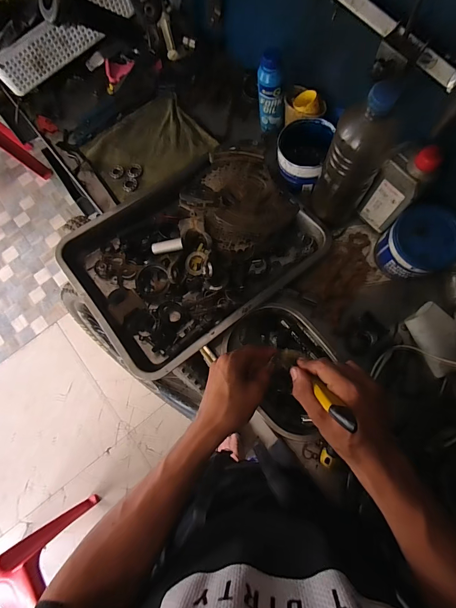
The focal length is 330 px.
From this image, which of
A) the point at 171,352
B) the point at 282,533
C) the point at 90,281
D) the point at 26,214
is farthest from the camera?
the point at 26,214

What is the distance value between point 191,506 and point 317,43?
0.72 metres

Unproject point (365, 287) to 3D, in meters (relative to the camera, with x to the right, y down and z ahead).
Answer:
(0.240, -0.029, 0.571)

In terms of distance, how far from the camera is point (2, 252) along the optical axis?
5.132ft

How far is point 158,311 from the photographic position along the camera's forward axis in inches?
20.66

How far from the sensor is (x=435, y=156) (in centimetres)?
43.4

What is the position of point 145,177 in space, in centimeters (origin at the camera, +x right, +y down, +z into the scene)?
(-16.5, -25.2, 65.3)

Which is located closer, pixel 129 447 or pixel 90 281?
pixel 90 281

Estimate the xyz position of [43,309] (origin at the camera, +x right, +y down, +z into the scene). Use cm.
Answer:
(-84.3, 2.3, 149.7)

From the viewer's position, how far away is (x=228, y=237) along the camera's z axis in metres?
0.57

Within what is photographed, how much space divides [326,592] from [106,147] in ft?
2.51

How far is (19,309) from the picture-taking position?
1.50 meters

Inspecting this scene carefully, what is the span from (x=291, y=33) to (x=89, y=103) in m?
0.43

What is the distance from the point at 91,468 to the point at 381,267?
1.31 metres

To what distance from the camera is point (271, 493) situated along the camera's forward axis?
1.455 ft

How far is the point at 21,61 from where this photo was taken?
60.5 centimetres

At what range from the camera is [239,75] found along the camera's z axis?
27.10 inches

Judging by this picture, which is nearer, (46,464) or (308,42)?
(308,42)

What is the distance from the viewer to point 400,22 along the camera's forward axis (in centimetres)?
37.7

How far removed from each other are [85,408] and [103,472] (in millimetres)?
266

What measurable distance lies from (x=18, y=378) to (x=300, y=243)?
1.41 meters

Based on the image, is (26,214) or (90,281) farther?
(26,214)

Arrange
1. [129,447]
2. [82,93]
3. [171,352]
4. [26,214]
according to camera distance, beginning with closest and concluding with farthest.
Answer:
[171,352]
[82,93]
[129,447]
[26,214]
